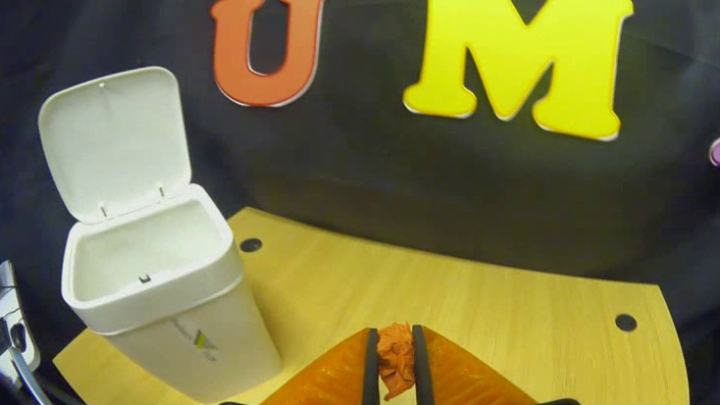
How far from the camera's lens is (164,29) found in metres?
0.59

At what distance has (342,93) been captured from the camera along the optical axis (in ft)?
1.65

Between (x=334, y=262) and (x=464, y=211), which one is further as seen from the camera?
(x=334, y=262)

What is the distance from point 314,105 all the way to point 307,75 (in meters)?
0.07

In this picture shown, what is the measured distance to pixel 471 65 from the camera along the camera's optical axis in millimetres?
400

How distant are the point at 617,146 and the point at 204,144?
83.6cm

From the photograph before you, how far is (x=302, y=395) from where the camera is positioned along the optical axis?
8.5cm

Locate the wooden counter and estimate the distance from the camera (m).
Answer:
[552,326], 0.423 m

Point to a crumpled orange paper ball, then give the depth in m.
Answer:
[395, 357], 0.121 m

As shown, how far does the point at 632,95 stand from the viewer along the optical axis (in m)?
0.31

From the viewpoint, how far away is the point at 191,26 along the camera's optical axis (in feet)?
1.84

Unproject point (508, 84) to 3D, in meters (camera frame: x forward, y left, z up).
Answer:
(0.389, -0.211, 0.195)

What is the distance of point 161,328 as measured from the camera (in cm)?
21.3

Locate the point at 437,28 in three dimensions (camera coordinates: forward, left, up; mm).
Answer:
(396, -110, 298)

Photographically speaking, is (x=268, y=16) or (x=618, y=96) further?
(x=268, y=16)

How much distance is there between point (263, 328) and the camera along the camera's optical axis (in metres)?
0.33

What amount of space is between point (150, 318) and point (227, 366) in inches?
5.15

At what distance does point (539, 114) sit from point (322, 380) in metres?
0.46

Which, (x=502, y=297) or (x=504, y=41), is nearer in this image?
(x=504, y=41)
